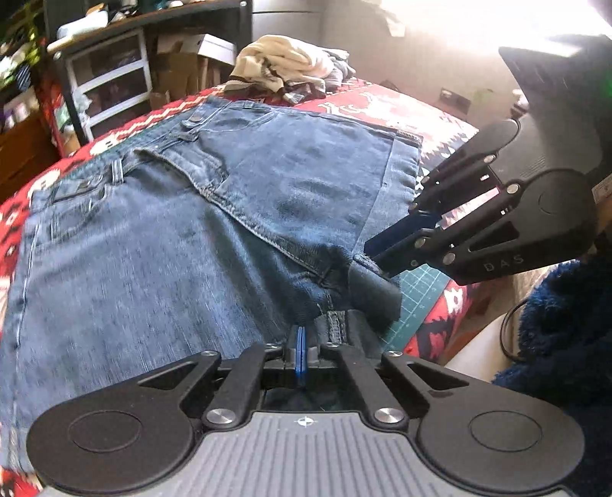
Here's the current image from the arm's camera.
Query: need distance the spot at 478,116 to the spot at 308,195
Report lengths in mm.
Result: roughly 1404mm
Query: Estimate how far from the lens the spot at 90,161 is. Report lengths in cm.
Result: I'd estimate 30.4cm.
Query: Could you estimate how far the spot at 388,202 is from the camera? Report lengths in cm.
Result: That's 25.0cm.
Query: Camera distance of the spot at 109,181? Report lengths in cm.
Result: Depth: 25.8cm.
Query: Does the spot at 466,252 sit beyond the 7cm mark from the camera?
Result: Yes.
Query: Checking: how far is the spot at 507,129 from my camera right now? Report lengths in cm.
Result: I'd estimate 14.2cm.
